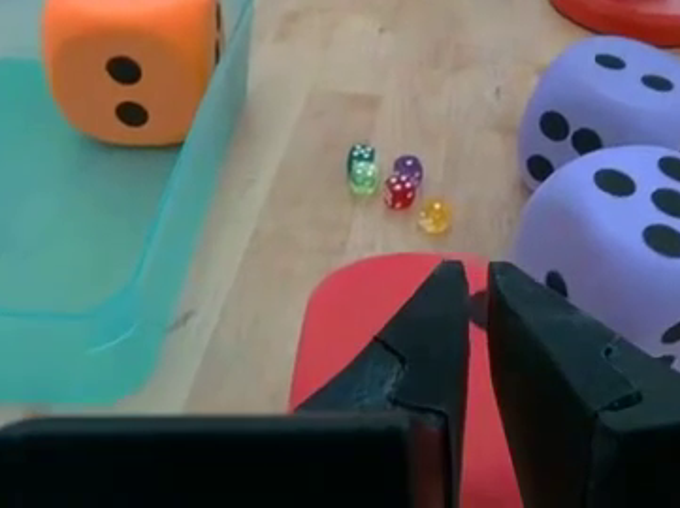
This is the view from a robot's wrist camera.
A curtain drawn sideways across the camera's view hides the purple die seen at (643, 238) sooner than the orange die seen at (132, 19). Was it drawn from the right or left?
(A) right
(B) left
A
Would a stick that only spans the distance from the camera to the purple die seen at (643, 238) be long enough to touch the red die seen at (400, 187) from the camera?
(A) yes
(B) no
B
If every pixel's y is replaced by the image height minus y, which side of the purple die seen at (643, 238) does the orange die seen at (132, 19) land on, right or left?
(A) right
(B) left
B
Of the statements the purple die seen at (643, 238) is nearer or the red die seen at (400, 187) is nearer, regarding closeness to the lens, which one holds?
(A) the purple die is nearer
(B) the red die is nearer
A
